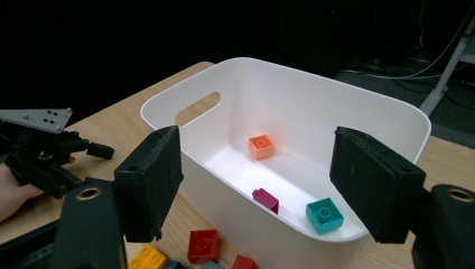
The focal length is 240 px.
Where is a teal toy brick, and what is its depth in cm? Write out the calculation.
Location: (324, 215)
Edges: (311, 223), (336, 208)
Size in the image = √((336 − 311)² + (223 − 208)²) = 29 px
True size ≈ 3.5 cm
Distance from the camera = focal length × true size / size in the image = 240 × 3.5 / 29 = 29.0 cm
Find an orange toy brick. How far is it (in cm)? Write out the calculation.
Location: (261, 146)
Edges: (249, 149), (272, 144)
Size in the image = √((272 − 249)² + (149 − 144)²) = 24 px
True size ≈ 3.8 cm
Distance from the camera = focal length × true size / size in the image = 240 × 3.8 / 24 = 38.0 cm
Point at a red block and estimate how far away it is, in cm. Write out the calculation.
Location: (203, 246)
Edges: (188, 247), (217, 247)
Size in the image = 217 − 188 = 29 px
True size ≈ 3.4 cm
Distance from the camera = focal length × true size / size in the image = 240 × 3.4 / 29 = 28.1 cm
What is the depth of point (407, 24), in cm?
166.7
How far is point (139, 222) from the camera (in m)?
0.07
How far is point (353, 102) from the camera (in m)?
0.27
